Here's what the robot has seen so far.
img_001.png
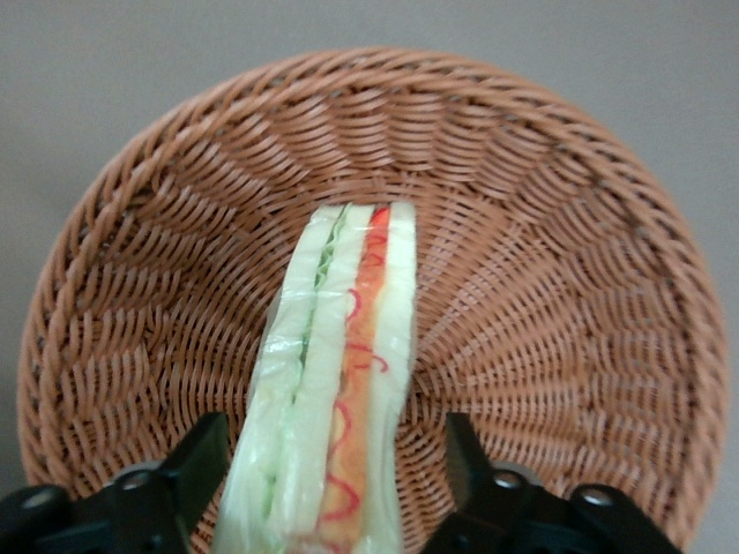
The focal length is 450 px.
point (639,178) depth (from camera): 174 millimetres
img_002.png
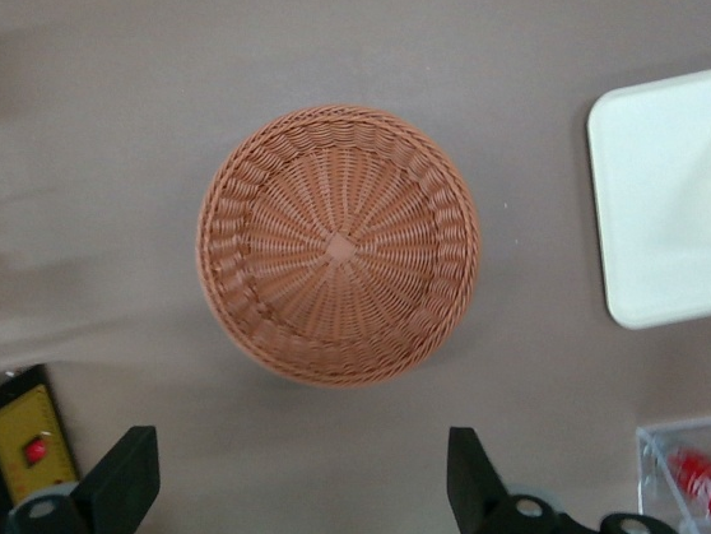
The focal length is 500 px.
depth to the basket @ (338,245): 550 millimetres
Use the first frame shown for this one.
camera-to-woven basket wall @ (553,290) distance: 220 millimetres
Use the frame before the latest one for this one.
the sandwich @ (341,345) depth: 149 millimetres
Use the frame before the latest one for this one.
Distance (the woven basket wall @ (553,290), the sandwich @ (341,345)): 123 millimetres
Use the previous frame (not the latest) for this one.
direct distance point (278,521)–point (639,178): 174 millimetres
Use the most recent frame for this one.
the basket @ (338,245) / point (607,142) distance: 315 millimetres
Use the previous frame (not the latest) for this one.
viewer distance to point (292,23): 213 millimetres
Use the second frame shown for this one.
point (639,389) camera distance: 592 millimetres
